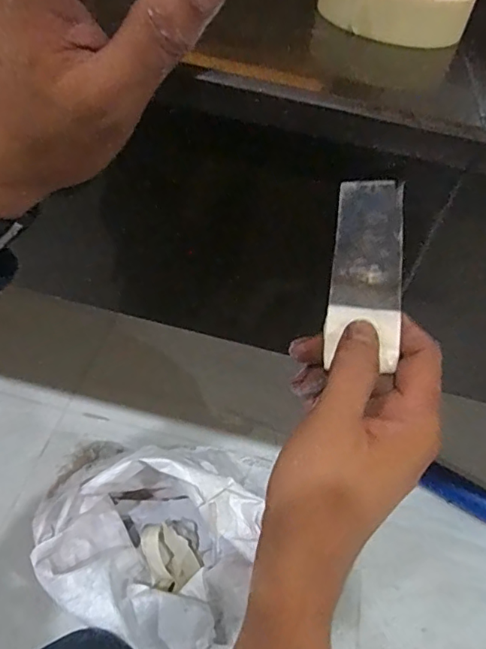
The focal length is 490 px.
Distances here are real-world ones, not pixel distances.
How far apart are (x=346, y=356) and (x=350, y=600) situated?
0.74 meters

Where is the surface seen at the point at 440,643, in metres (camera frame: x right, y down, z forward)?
(0.316, 0.510, 0.806)

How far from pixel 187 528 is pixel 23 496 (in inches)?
11.99

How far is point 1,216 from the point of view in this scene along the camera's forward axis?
229 mm

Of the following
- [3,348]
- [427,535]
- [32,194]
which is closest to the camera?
[32,194]

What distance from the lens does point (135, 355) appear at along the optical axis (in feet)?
3.50

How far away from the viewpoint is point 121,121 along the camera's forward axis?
18.4cm

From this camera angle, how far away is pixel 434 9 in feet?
0.88

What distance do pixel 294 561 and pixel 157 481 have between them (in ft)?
1.87

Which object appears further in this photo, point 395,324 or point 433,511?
point 433,511

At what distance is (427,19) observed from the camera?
271 millimetres

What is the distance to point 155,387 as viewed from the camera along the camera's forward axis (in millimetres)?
1042

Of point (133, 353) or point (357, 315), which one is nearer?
point (357, 315)

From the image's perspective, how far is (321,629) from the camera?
22.3 cm

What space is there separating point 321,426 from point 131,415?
33.02 inches

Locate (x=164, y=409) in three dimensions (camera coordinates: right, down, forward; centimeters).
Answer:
(-16.0, 17.2, 101.9)

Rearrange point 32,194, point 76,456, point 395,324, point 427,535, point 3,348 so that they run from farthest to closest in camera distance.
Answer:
point 3,348 → point 427,535 → point 76,456 → point 395,324 → point 32,194

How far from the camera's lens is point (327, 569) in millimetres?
224

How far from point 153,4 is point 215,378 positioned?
0.90 m

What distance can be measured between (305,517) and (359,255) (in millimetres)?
132

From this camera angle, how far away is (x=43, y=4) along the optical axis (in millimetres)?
163

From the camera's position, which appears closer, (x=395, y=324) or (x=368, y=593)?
(x=395, y=324)

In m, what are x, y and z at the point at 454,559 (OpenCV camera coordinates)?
(0.372, 0.413, 0.882)
